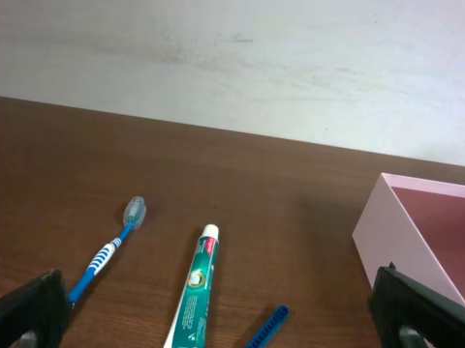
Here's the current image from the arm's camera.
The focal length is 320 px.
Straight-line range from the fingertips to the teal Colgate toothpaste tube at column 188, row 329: 17.5 centimetres.
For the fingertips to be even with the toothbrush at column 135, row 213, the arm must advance 22.3 centimetres.
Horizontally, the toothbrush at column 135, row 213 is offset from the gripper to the left.
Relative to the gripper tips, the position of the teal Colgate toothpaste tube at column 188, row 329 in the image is lower.
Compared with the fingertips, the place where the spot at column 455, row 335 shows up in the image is lower.
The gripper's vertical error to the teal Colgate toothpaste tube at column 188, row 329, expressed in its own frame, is 14.4 centimetres down.
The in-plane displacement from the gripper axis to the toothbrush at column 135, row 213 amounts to 9.7 centimetres left and 11.9 centimetres down.
